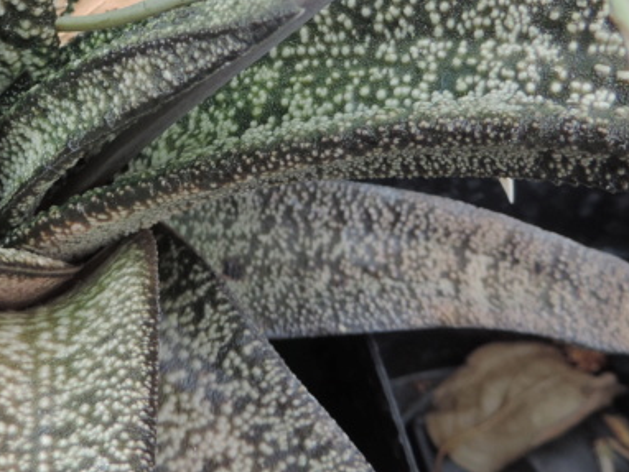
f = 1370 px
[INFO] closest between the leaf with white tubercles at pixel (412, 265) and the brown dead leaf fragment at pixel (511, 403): the leaf with white tubercles
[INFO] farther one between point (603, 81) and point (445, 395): point (445, 395)
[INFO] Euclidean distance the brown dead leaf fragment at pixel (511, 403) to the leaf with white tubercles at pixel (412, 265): 2.1 inches
